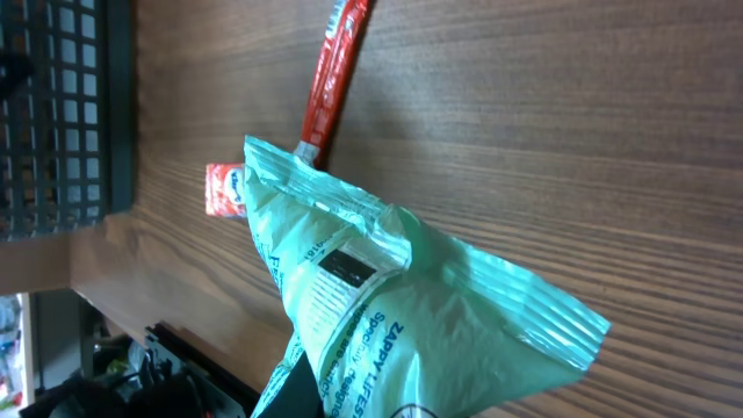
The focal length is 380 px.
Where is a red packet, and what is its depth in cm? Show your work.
Pixel: (225, 174)
Edges: (225, 164), (225, 216)
Size in the image = 216 - 164 = 52 px
Real size ≈ 4.8 cm
Distance = focal length × real size / size in the image = 380 × 4.8 / 52 = 35.1 cm
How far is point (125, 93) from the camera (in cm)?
51.5
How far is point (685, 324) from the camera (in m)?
0.181
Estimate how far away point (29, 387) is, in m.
1.546
